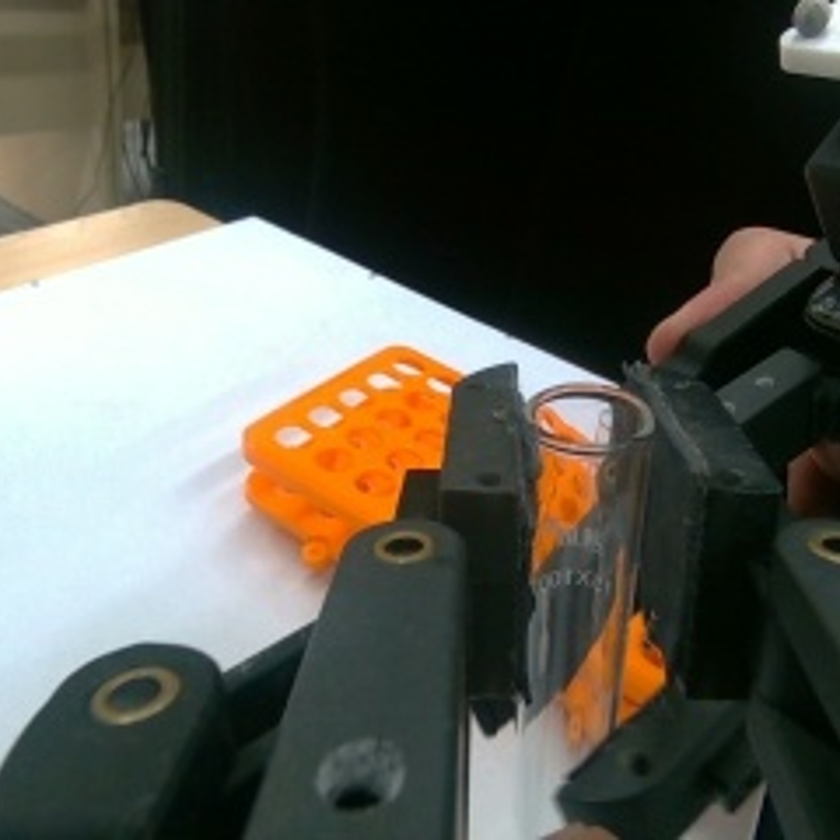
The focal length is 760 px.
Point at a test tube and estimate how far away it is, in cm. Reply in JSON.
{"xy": [593, 418], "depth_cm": 10.0}
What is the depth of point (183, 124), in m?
1.367
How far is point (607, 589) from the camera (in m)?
0.092
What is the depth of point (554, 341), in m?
1.225
